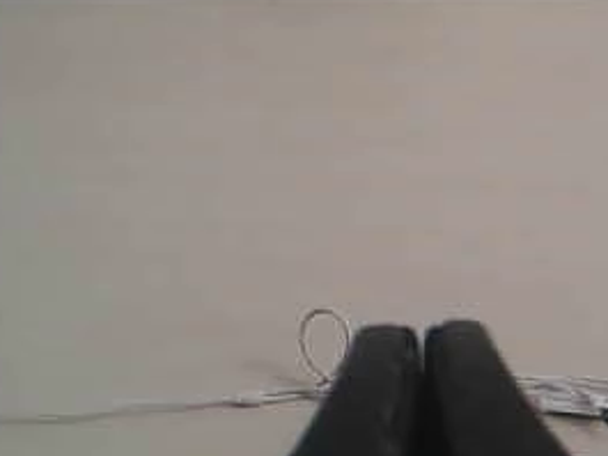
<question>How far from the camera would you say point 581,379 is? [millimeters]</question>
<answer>419 mm</answer>
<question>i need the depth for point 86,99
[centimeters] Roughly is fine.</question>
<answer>66 cm</answer>
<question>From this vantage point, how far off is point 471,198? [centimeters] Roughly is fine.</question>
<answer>53 cm</answer>
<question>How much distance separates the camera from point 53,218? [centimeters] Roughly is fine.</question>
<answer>55 cm</answer>
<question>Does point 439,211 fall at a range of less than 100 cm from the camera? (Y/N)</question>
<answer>Y</answer>
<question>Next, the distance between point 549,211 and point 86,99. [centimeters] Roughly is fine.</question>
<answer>29 cm</answer>
